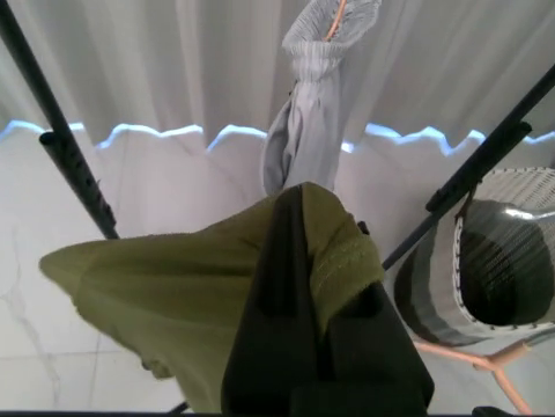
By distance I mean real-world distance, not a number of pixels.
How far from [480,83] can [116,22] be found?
1246mm

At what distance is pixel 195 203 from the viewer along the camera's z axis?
4.481 feet

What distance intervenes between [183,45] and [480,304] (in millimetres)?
1255

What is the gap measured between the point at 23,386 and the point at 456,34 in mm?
1639

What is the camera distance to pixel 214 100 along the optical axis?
1327 mm

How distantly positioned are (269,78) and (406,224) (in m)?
0.73

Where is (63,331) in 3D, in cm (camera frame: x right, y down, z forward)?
(-63.6, 36.6, 109.1)

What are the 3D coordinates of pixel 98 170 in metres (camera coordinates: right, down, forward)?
(-0.665, -0.140, 1.383)

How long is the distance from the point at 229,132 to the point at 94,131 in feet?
1.69

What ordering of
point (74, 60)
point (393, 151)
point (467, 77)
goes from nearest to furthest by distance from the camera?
point (74, 60)
point (467, 77)
point (393, 151)

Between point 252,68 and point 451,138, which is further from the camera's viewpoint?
point 451,138

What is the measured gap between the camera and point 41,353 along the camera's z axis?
105.4 cm

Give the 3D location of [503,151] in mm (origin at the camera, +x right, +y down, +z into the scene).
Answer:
(412, -104, 687)

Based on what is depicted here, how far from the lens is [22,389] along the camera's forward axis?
100.3 centimetres

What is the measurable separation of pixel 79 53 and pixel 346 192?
3.335ft

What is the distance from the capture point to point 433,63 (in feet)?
4.20

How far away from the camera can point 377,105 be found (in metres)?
1.47

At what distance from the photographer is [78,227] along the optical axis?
1.26m

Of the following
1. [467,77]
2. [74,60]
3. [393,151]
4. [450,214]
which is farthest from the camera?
[393,151]

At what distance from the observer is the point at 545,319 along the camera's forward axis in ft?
2.94

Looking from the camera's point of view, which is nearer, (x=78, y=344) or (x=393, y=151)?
(x=78, y=344)

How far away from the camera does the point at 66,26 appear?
1.05m

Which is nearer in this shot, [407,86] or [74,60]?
[74,60]
